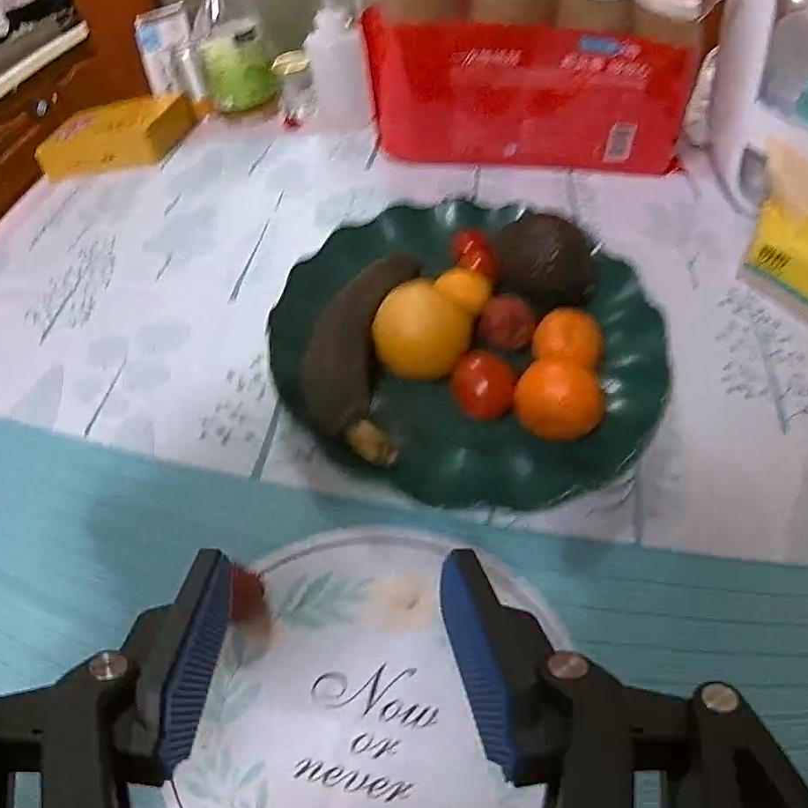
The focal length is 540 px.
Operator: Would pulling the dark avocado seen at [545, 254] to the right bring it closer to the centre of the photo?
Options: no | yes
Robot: no
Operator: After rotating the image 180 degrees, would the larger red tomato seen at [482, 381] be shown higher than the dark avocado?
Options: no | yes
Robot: yes
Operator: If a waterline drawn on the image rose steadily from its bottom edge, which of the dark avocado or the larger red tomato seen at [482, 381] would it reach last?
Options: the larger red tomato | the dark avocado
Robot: the dark avocado
